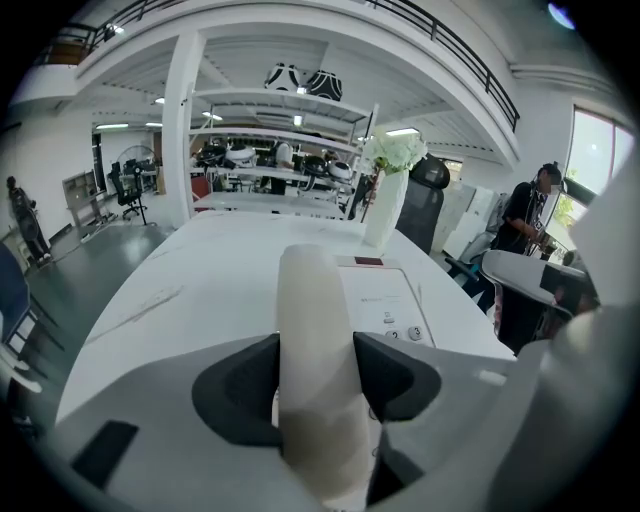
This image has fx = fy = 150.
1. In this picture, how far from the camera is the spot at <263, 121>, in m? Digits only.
4.090
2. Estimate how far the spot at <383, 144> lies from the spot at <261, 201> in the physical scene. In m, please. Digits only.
1.849
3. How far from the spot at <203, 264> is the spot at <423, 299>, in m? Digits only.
0.405
